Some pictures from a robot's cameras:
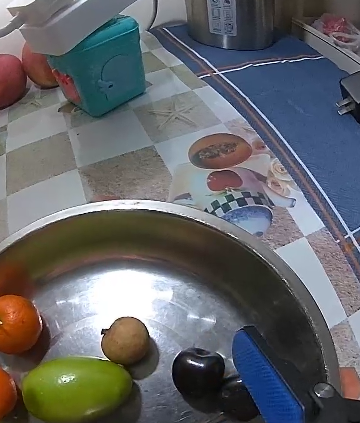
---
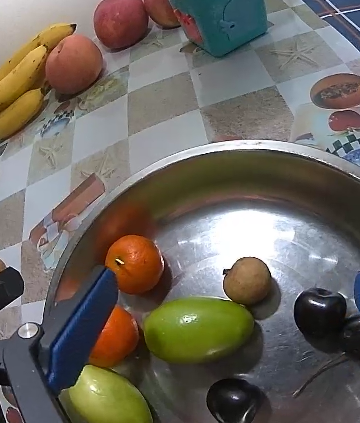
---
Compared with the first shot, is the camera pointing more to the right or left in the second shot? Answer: Left.
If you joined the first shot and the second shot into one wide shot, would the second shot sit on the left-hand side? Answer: Yes.
